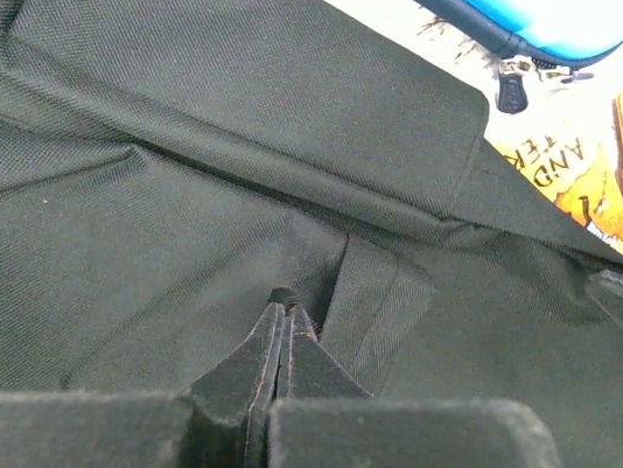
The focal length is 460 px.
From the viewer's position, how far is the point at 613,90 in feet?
0.758

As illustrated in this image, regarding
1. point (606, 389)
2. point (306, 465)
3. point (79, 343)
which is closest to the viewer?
point (306, 465)

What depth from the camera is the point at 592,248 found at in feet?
0.633

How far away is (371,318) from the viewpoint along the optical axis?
18.4cm

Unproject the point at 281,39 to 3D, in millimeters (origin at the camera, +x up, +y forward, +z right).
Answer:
(68, 163, -11)

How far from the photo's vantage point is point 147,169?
0.170 metres

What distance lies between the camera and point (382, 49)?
0.172 metres

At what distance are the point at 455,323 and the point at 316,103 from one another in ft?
0.386

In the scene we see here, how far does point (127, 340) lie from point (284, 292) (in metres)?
0.068

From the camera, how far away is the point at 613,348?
213 millimetres

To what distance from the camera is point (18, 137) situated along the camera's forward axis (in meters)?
0.158

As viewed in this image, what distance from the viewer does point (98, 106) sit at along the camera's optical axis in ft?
0.509

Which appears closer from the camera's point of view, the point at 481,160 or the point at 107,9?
the point at 107,9

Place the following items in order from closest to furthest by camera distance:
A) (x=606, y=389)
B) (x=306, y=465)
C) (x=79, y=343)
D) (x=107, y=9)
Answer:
(x=306, y=465) < (x=107, y=9) < (x=79, y=343) < (x=606, y=389)

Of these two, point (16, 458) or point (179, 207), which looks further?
point (179, 207)

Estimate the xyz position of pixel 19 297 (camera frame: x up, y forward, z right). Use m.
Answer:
(-0.024, 0.167, -0.110)

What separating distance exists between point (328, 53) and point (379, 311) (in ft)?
0.329

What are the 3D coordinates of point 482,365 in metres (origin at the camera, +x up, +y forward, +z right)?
(-0.063, 0.214, 0.081)

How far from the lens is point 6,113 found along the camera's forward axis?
0.511ft

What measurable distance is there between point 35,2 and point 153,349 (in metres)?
0.131

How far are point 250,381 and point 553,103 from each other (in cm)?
20.1

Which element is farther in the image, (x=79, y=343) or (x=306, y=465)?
(x=79, y=343)

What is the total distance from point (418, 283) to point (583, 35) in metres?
0.119
